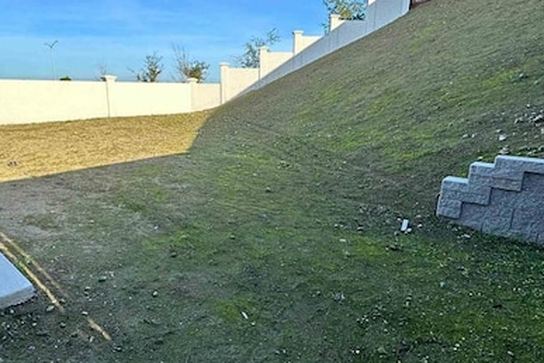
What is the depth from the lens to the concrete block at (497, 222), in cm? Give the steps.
Edge pixels: (481, 217), (511, 222)
True size across the line of sight ≈ 29.0 cm
Apparent size = √((511 - 481)² + (222 - 217)²) = 30 px
Focal length ≈ 380 px
Depth = focal length · true size / apparent size = 380 · 29.0 / 30 = 367.3 cm
